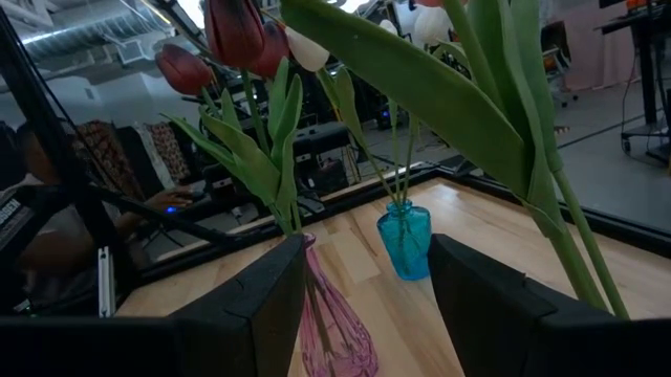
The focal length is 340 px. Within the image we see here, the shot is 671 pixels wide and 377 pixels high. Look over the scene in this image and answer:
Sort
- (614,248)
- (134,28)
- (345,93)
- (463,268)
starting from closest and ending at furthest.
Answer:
1. (463,268)
2. (345,93)
3. (614,248)
4. (134,28)

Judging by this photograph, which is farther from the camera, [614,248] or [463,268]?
[614,248]

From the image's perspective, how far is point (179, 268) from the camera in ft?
2.411

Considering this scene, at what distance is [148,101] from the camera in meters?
4.279

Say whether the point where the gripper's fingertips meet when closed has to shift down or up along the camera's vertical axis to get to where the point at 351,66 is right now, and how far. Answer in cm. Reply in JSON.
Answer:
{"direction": "up", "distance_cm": 5.0}

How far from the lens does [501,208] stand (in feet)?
1.757

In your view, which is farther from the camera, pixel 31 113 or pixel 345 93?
pixel 31 113

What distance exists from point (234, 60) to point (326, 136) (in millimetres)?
957

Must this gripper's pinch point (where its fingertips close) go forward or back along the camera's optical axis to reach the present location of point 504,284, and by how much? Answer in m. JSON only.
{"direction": "back", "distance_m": 0.037}

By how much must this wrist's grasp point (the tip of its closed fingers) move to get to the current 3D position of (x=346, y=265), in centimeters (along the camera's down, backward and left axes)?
(9.5, -40.9, -0.1)

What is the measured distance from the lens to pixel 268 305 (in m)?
0.067

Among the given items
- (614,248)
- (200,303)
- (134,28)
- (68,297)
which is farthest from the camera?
(134,28)

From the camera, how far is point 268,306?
0.219 ft

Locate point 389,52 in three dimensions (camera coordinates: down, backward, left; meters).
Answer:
(-0.033, -0.082, -0.012)

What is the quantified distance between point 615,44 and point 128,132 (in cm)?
622.1

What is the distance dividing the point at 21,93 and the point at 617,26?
129.06 inches

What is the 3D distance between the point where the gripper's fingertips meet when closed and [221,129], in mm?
151

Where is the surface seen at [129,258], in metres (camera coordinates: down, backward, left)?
(0.142, -0.711, 0.440)

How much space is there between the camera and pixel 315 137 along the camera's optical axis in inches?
44.95

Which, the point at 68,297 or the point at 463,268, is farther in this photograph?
the point at 68,297

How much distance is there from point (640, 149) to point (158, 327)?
3.424 metres

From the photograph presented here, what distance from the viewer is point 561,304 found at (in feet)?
0.209

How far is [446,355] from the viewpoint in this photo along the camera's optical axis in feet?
1.001

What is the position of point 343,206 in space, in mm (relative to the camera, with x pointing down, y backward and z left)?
(36, -767, -11)

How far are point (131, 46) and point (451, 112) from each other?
5071mm

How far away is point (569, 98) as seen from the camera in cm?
459.2

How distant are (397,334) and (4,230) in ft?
2.710
